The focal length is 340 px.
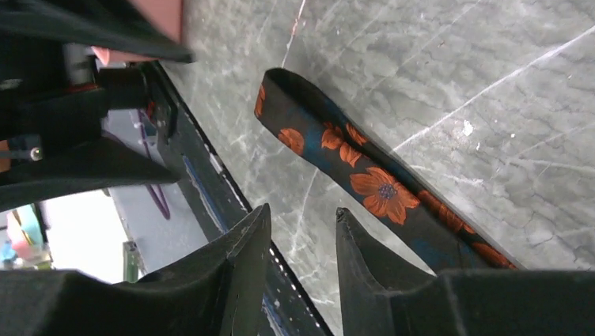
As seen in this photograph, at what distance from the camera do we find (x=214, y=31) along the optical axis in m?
0.366

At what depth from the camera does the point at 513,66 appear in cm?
15.2

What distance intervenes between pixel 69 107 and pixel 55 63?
29 millimetres

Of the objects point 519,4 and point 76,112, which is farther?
point 76,112

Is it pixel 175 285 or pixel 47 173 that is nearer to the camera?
pixel 175 285

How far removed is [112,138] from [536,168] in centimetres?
28.0

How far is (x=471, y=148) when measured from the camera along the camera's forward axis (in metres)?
0.173

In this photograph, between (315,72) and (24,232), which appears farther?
(24,232)

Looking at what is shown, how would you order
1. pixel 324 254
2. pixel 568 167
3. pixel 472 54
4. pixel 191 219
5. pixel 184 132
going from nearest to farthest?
pixel 568 167 < pixel 472 54 < pixel 324 254 < pixel 184 132 < pixel 191 219

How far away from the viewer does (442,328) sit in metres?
0.032

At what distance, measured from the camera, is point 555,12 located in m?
0.137

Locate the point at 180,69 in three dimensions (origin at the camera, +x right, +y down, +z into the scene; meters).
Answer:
(-0.153, -0.128, 0.456)

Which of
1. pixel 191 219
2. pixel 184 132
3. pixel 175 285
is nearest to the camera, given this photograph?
pixel 175 285

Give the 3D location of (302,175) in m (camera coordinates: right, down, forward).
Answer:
(0.005, 0.006, 0.290)

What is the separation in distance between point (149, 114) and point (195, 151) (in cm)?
15.1

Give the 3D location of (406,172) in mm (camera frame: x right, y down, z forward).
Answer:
(66, 3, 205)

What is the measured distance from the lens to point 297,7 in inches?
10.23

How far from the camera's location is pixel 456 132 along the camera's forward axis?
178 mm

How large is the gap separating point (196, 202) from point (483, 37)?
15.76 inches

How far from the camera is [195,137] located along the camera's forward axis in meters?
0.449

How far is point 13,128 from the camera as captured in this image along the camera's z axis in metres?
0.226

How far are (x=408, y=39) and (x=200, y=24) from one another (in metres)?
0.273
